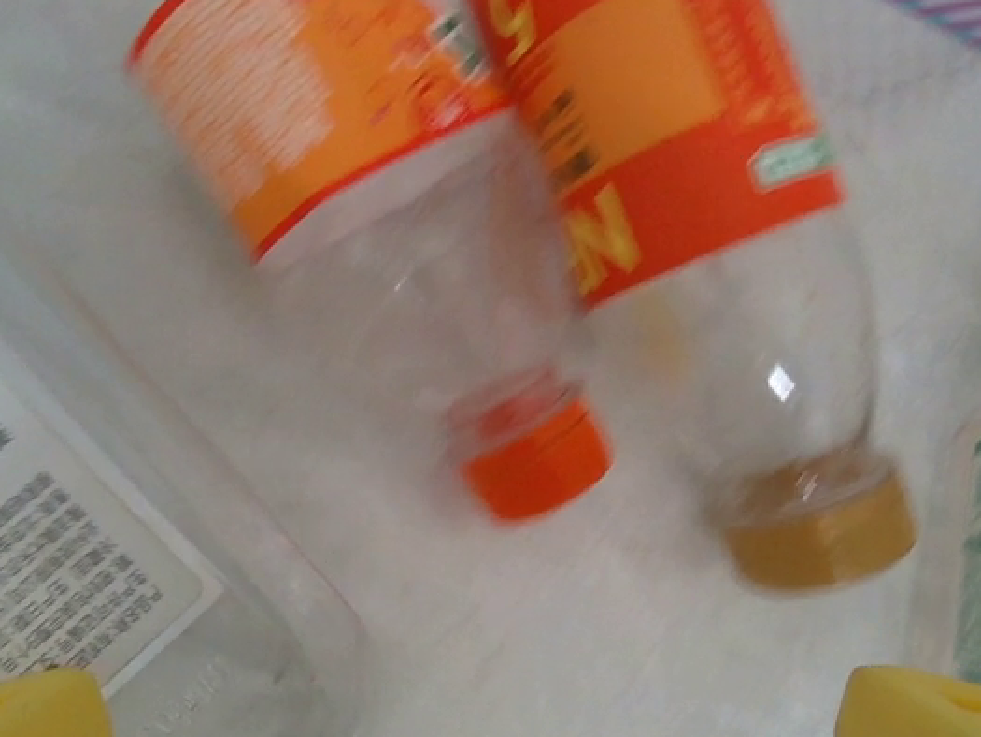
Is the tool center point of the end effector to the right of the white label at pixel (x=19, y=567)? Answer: Yes
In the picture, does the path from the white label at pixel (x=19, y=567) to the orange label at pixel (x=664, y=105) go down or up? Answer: Up
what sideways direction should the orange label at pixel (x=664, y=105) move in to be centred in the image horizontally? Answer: Left
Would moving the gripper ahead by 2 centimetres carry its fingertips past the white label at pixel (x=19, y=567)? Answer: No
